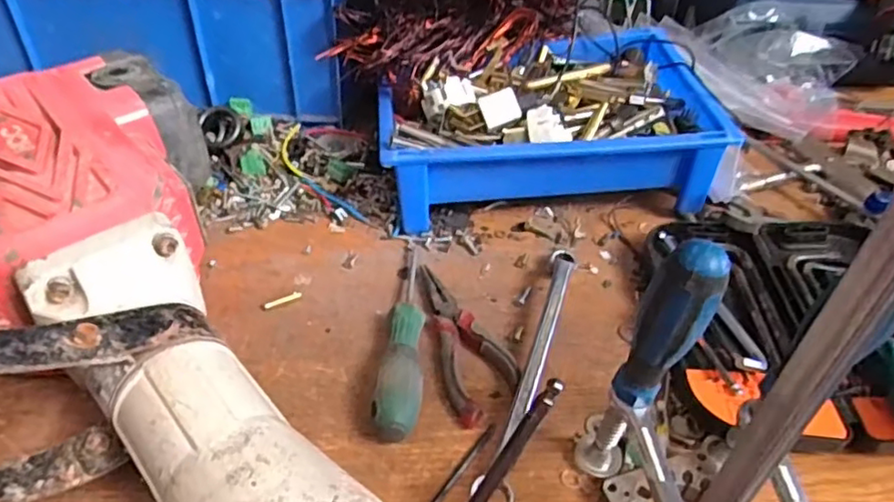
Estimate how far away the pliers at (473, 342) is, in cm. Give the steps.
Edges: (420, 268), (516, 387)
Actual size across the line of sight: about 11.6 cm
Size in pixels = sqrt((516 - 420)^2 + (387 - 268)^2) = 153 px
Focal length: about 630 px
Distance = focal length * actual size / size in pixels = 630 * 11.6 / 153 = 47.8 cm
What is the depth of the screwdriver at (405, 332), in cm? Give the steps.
Edges: (420, 249), (382, 440)
Actual size across the line of sight: about 14.7 cm
Size in pixels = sqrt((420 - 382)^2 + (440 - 249)^2) = 195 px
Distance = focal length * actual size / size in pixels = 630 * 14.7 / 195 = 47.5 cm
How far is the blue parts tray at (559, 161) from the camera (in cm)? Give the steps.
Edges: (379, 159), (742, 132)
Actual size across the line of sight: about 36.2 cm
Size in pixels = sqrt((742 - 379)^2 + (159 - 132)^2) = 364 px
Distance = focal length * actual size / size in pixels = 630 * 36.2 / 364 = 62.7 cm
